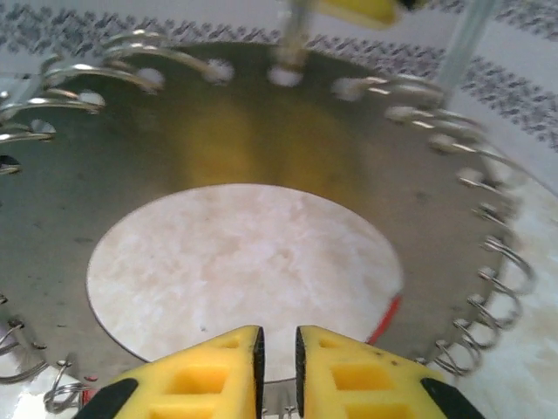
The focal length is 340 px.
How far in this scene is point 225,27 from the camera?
57.9cm

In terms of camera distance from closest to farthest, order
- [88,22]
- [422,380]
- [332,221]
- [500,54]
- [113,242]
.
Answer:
[422,380] < [113,242] < [332,221] < [88,22] < [500,54]

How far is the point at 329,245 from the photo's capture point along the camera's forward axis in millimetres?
359

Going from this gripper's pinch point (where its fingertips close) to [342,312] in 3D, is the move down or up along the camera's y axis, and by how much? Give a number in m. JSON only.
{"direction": "down", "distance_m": 0.051}

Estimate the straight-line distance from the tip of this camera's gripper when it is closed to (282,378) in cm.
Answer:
17.3

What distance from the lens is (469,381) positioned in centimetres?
26.6

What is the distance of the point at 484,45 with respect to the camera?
66.4cm

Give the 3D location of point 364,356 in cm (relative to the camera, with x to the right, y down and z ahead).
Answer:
(1.8, 3.0, 7.2)

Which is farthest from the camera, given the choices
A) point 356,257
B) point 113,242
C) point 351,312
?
point 356,257

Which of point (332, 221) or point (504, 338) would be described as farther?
point (332, 221)

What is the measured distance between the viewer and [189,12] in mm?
552

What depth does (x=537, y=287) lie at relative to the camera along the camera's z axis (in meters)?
0.356

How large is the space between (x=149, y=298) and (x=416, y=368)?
0.841 ft

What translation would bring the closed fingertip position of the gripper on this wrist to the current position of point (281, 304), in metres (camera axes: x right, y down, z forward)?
(0.001, 0.043, 0.203)

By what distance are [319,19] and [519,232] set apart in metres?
0.473

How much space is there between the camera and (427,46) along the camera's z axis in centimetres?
69.0

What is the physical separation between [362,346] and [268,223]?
29.8 centimetres

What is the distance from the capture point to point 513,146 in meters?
0.609

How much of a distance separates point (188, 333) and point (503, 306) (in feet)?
0.970

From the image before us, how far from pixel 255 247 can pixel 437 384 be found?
28.6 centimetres

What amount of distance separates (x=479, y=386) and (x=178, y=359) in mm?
283

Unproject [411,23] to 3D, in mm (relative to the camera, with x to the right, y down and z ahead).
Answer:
(255, -364, 651)

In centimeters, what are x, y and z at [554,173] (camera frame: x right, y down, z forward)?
(43.7, -6.3, 53.9)

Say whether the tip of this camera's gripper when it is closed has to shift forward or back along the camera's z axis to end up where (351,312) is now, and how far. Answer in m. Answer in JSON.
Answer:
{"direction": "forward", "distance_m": 0.206}

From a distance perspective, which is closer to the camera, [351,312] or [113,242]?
[351,312]

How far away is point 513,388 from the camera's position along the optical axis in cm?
26.8

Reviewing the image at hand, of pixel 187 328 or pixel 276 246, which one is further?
pixel 276 246
